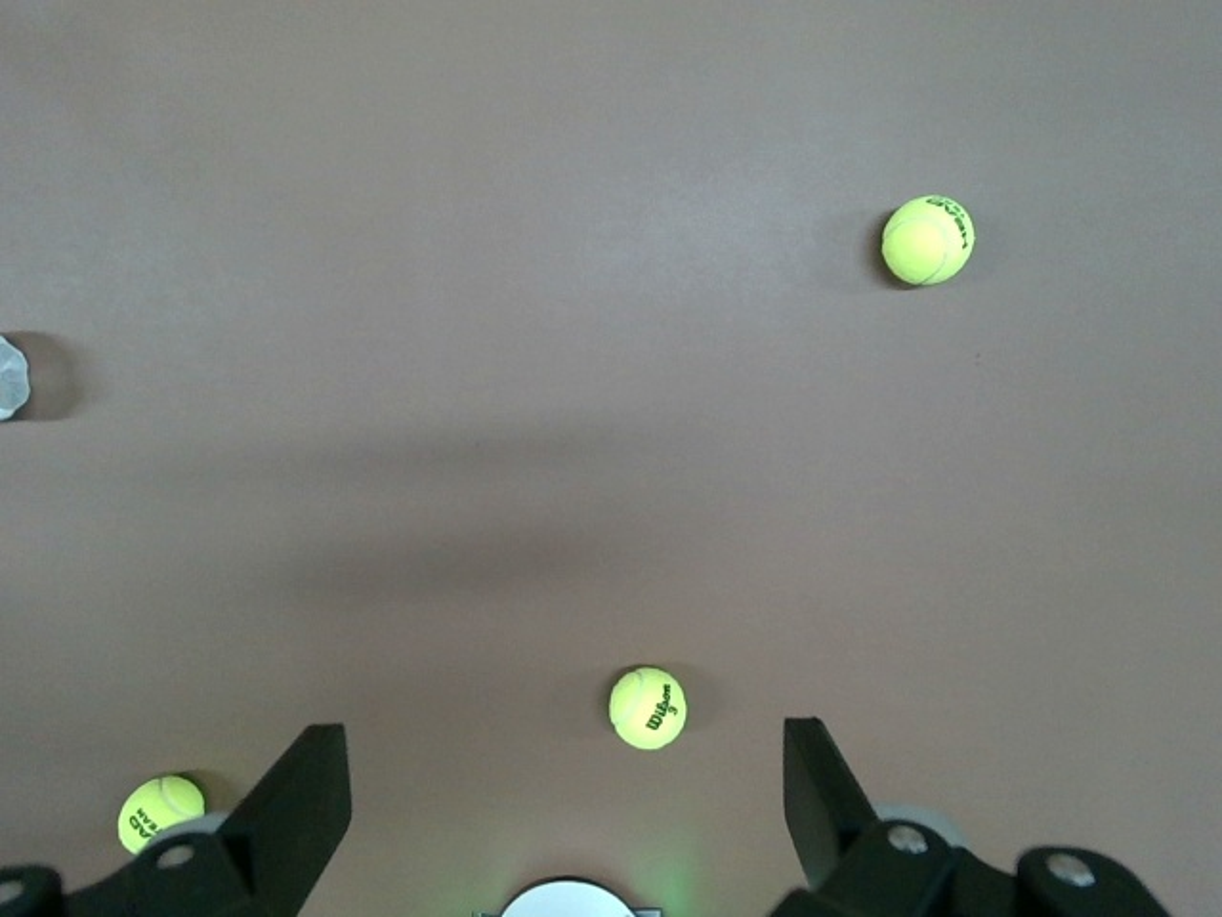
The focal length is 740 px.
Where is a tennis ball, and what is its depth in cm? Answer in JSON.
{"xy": [927, 234], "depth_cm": 55.3}
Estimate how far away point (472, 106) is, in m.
0.591
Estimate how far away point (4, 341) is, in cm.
61.7
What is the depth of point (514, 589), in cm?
67.0
